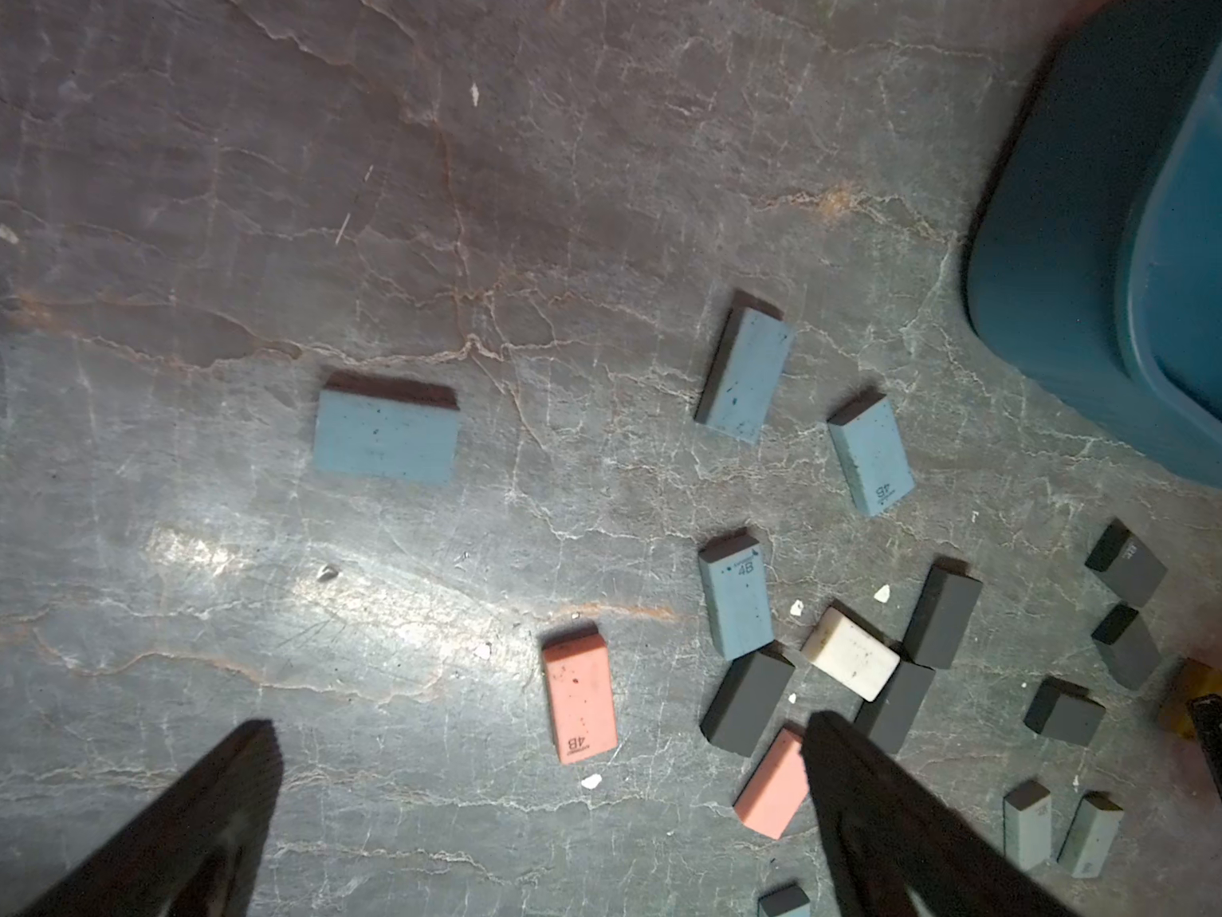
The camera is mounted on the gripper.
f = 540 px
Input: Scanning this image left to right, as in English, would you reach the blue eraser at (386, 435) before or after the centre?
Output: before
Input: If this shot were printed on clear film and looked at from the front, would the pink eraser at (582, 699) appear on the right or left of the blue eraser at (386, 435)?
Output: right
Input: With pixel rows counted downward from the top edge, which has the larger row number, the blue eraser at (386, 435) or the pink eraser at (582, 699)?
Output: the pink eraser
